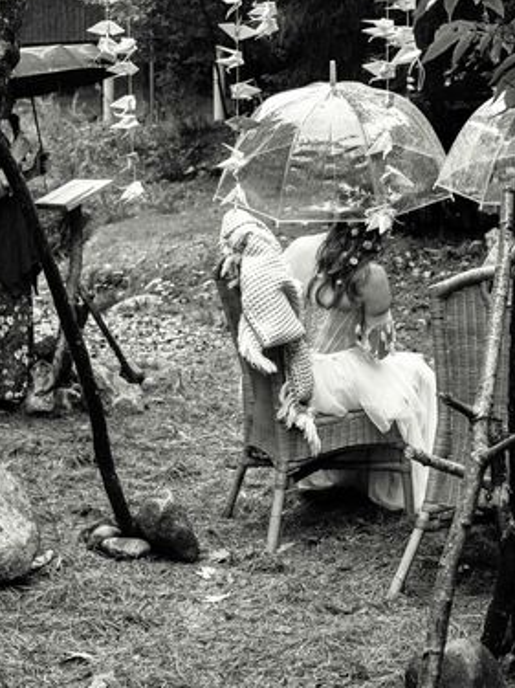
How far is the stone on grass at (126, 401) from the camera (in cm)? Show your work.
Opposite edges: (110, 403), (146, 404)
Real size ≈ 22.7 cm
Apparent size = √((146 - 110)² + (404 - 403)²) = 36 px
Focal length ≈ 1260 px
Distance from the camera = focal length × real size / apparent size = 1260 × 22.7 / 36 = 794.5 cm
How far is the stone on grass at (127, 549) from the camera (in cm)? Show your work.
Opposite edges: (99, 548), (149, 548)
Real size ≈ 20.8 cm
Apparent size = 149 - 99 = 50 px
Distance from the camera = focal length × real size / apparent size = 1260 × 20.8 / 50 = 524.2 cm
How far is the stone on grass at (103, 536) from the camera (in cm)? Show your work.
Opposite edges: (87, 546), (117, 527)
Real size ≈ 15.1 cm
Apparent size = √((117 - 87)² + (546 - 527)²) = 36 px
Distance from the camera = focal length × real size / apparent size = 1260 × 15.1 / 36 = 528.5 cm
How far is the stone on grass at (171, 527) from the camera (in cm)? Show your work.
Opposite edges: (160, 492), (187, 563)
Real size ≈ 31.6 cm
Apparent size = √((187 - 160)² + (563 - 492)²) = 76 px
Distance from the camera = focal length × real size / apparent size = 1260 × 31.6 / 76 = 523.9 cm
